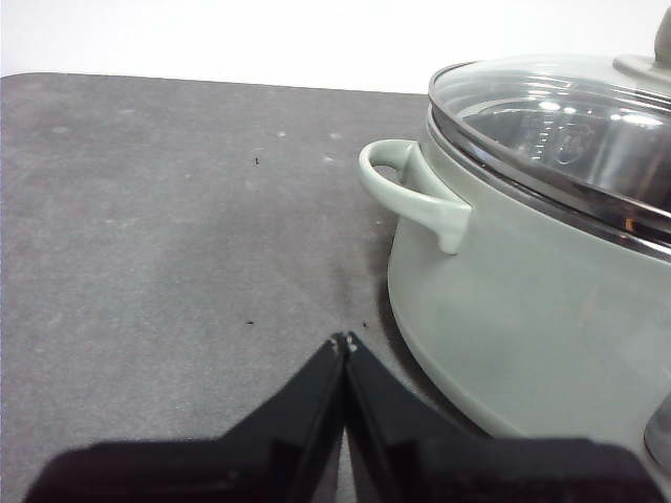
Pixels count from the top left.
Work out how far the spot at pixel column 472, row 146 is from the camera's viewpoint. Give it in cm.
19.4
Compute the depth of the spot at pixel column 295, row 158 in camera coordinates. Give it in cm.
50.9
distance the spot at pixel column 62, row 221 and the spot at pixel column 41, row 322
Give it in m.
0.115
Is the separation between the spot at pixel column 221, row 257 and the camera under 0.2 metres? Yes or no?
No
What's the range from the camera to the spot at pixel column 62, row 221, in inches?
14.6
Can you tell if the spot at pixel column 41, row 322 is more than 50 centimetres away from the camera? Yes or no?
No
